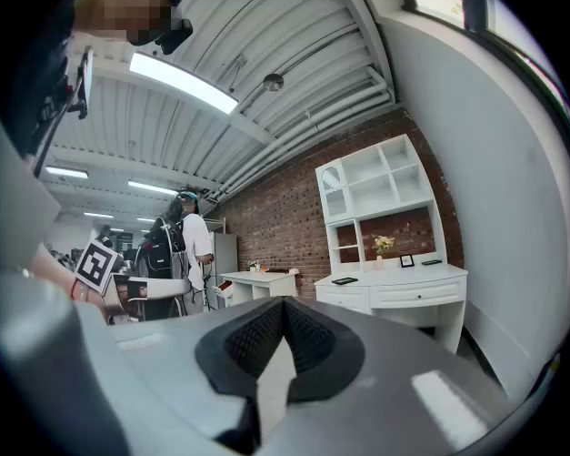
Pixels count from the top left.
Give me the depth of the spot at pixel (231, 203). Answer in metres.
3.207 metres
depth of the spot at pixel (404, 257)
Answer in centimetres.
99.8 centimetres
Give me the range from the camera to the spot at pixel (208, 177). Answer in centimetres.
291.4 centimetres
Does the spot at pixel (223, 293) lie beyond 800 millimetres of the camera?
yes
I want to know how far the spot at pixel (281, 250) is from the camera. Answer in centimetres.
206.5 centimetres
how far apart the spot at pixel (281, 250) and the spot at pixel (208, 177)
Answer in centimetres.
250.0 centimetres
